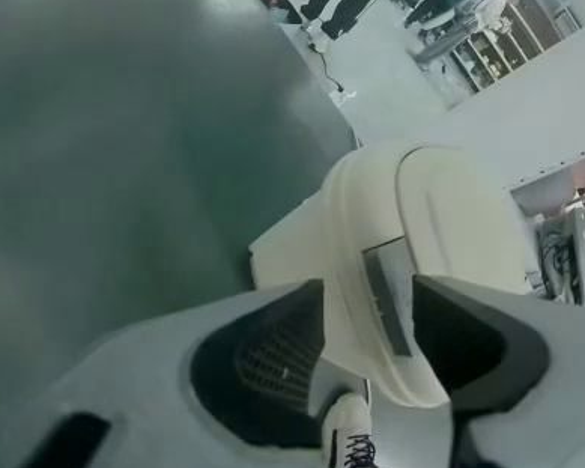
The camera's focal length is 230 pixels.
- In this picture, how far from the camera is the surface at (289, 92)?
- 60 centimetres.
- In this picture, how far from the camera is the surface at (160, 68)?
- 44 centimetres.
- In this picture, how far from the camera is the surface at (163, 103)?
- 43 centimetres.
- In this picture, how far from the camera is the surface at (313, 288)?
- 12 centimetres.
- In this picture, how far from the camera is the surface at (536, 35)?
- 158 centimetres.
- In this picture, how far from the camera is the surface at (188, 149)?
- 44 centimetres.
